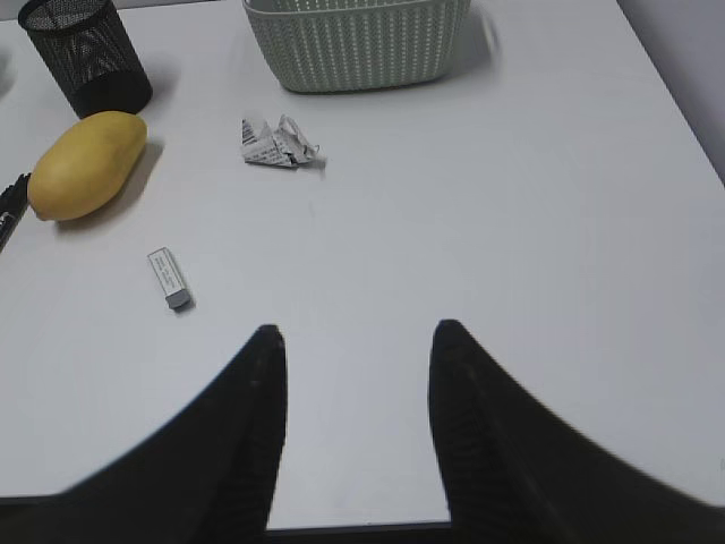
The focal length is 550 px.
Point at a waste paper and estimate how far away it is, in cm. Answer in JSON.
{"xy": [278, 144], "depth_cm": 47.3}
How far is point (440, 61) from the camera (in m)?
0.489
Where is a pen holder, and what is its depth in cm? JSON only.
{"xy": [85, 54], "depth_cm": 47.0}
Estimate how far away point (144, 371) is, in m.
0.357
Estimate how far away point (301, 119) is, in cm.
49.5
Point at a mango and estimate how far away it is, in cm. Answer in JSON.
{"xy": [88, 163], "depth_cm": 42.0}
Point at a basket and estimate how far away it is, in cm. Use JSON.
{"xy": [357, 44], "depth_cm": 46.5}
